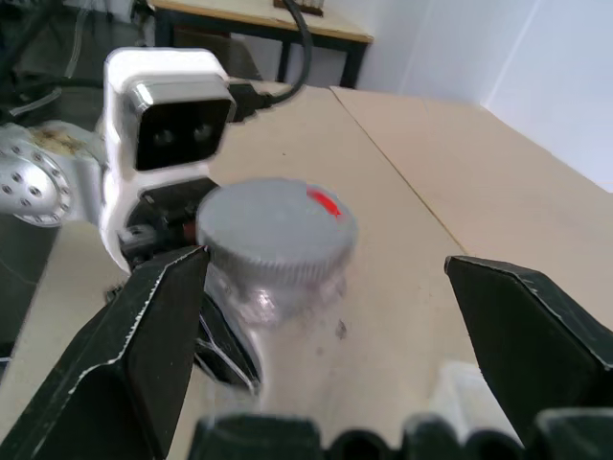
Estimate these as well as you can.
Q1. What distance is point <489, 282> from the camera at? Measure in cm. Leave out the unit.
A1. 8.3

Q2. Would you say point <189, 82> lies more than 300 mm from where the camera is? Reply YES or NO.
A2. NO

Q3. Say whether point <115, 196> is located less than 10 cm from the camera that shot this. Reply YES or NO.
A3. NO

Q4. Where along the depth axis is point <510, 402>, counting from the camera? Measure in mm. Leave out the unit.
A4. 77

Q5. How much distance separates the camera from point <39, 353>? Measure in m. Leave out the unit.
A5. 0.240

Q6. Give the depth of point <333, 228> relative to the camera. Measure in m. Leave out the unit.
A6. 0.117

